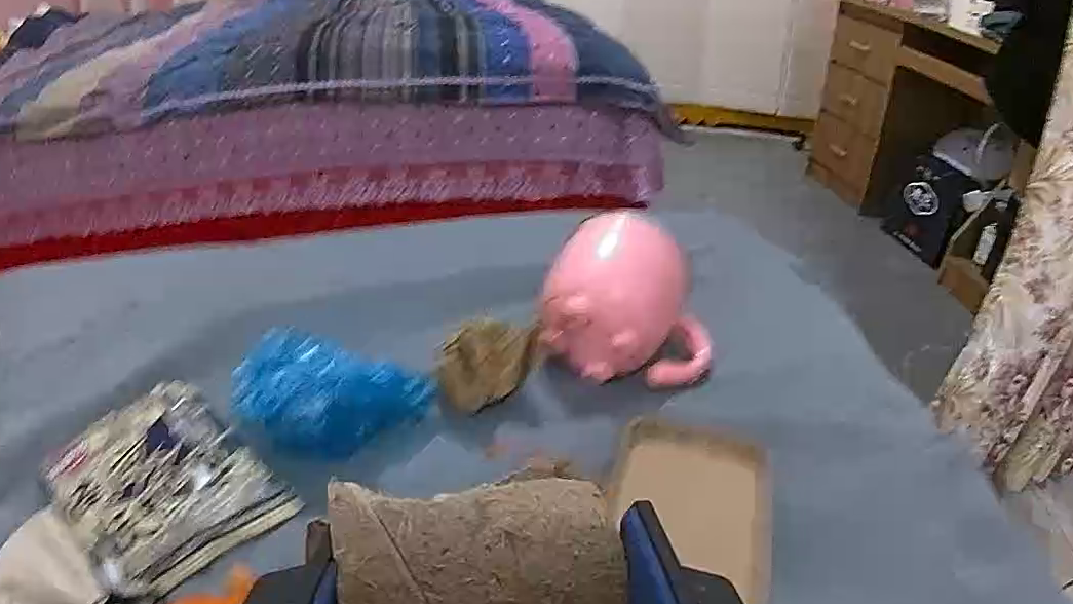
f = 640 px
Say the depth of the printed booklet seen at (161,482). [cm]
25.6 cm
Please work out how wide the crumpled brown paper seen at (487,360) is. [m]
0.048 m
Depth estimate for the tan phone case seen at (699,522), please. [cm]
26.5 cm
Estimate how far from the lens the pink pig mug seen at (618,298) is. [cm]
31.9 cm
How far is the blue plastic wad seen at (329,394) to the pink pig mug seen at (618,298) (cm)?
15.1 cm
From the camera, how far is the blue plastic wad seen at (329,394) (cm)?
27.6 cm
